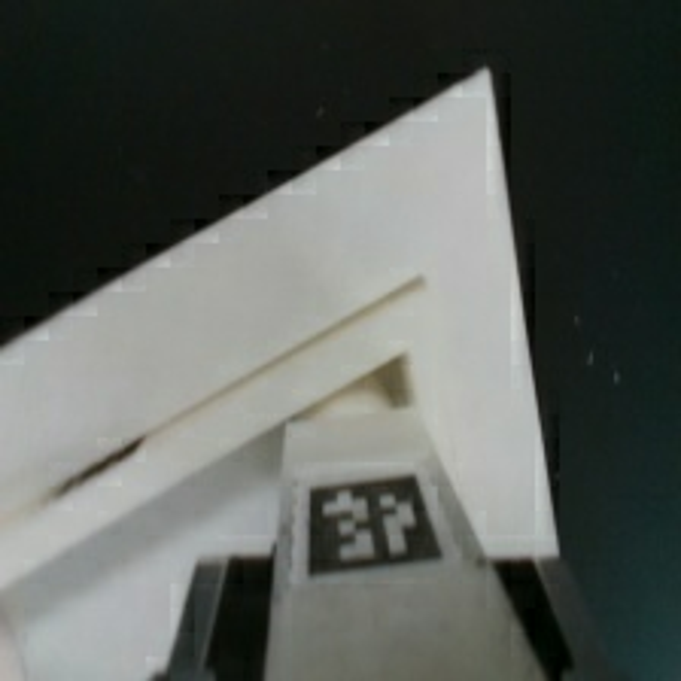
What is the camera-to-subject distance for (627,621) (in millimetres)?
152

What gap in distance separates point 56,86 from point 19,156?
15 millimetres

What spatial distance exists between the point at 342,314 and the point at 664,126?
0.10 meters

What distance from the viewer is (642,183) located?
5.39 inches

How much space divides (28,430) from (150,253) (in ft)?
0.13

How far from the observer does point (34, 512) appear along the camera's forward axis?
0.372ft

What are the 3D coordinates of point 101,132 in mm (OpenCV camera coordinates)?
(-66, -31, 131)

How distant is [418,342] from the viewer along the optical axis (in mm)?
111

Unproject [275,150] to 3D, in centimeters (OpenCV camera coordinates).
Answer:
(-1.9, -2.9, 13.3)

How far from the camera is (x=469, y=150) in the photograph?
0.11 meters

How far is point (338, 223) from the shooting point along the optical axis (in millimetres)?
107

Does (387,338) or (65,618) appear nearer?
(387,338)

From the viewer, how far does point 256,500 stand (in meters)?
0.14

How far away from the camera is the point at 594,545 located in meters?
0.15

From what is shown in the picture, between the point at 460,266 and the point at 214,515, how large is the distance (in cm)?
8.3

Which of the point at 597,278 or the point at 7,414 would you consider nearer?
the point at 7,414

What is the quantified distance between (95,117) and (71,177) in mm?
12

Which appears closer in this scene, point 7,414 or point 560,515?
point 7,414

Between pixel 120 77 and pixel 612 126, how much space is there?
0.445ft

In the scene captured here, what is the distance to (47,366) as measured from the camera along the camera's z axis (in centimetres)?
11.0

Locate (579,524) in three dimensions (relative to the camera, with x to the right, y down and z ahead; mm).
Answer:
(72, 33, 148)
